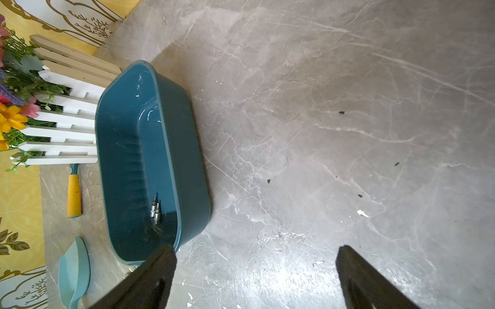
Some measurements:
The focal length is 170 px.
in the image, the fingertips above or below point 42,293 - above
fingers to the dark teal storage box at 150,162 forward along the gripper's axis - 21.2 centimeters
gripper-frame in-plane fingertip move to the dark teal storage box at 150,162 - left: 18.7 centimeters, then down: 6.5 centimeters
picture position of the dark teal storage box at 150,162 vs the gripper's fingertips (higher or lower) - higher
